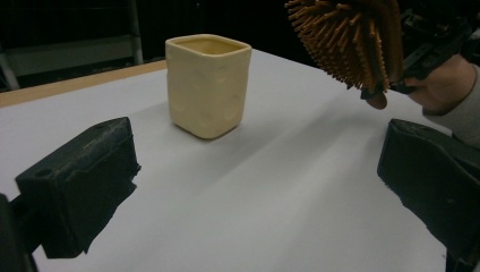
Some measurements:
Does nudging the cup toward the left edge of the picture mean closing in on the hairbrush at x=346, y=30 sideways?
no
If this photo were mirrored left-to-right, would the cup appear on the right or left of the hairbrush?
right
